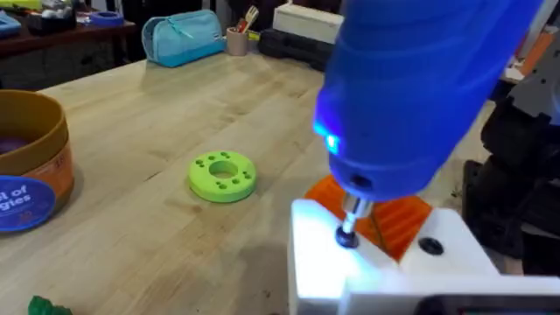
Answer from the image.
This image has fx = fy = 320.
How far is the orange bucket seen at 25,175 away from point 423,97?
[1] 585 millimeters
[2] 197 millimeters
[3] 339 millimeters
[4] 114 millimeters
3

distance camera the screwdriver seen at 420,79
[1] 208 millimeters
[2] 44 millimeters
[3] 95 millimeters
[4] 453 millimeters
3

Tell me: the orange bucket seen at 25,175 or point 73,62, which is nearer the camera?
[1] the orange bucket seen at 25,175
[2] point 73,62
1

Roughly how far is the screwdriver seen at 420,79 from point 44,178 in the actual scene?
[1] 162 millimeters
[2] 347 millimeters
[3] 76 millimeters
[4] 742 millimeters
2

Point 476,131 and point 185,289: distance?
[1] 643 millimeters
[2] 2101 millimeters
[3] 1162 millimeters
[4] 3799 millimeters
1

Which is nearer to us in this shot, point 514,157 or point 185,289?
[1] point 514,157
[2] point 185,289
2

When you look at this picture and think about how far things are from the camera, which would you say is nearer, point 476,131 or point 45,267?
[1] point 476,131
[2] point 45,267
2

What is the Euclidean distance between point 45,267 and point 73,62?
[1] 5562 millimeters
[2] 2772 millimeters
2

